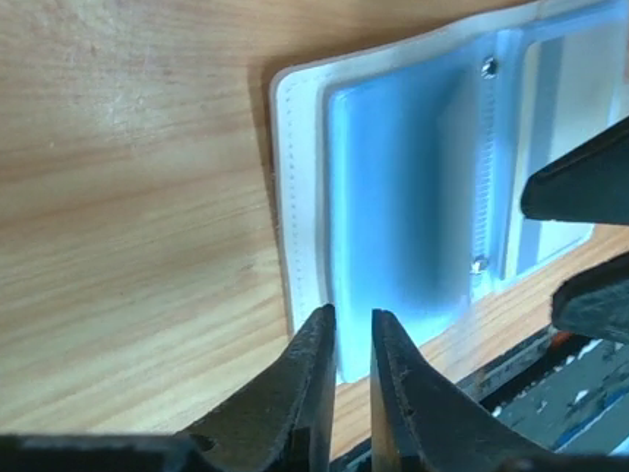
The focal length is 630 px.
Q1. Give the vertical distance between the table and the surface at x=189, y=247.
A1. 0.0 centimeters

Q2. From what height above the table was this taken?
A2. 13.0 centimeters

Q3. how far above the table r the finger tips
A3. 3.4 centimeters

